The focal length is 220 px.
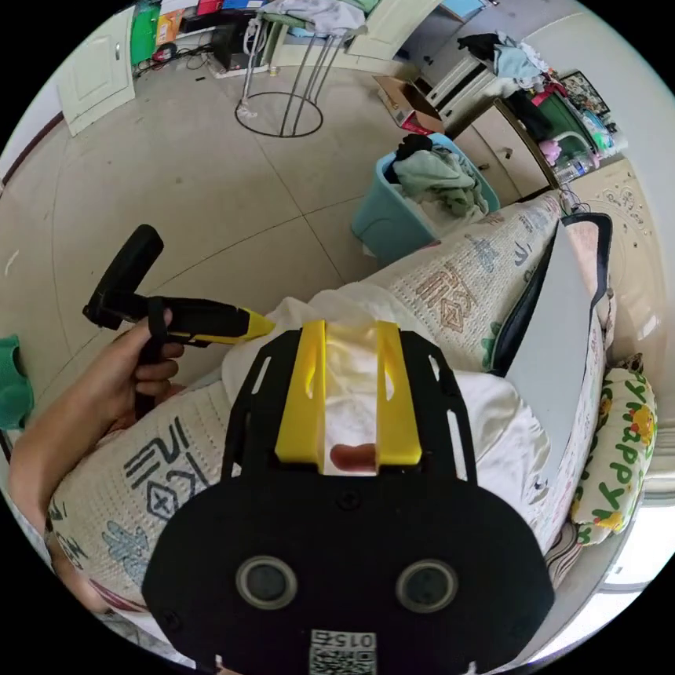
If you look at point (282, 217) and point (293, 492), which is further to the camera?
point (282, 217)

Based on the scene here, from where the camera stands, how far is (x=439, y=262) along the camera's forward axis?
24.7 cm

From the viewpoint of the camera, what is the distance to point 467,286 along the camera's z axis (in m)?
0.245

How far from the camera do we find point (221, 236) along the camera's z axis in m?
0.561

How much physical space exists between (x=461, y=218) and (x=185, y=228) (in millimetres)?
800

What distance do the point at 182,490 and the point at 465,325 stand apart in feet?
1.032

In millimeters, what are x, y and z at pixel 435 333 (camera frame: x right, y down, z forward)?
(100, -4, 213)

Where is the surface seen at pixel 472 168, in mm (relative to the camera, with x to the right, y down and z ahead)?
(499, -637, 585)

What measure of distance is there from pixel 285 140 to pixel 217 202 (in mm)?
399

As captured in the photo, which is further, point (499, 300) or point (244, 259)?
point (244, 259)

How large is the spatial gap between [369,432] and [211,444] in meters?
0.119

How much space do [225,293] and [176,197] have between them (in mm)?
392

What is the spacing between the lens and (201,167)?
1.774ft

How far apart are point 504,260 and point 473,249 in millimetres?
74

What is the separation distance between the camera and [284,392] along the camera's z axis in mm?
80

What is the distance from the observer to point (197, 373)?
1.662ft

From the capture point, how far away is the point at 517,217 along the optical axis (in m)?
0.358

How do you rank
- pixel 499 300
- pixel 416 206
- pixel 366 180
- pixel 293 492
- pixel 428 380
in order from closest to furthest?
pixel 293 492
pixel 428 380
pixel 499 300
pixel 416 206
pixel 366 180

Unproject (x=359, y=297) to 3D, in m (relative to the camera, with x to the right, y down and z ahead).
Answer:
(0.021, -0.038, 0.207)

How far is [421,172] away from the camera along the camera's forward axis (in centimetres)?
45.9

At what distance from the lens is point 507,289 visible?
27.0 centimetres

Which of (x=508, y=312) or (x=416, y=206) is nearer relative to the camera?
(x=508, y=312)

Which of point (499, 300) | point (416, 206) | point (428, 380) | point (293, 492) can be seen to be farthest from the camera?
point (416, 206)
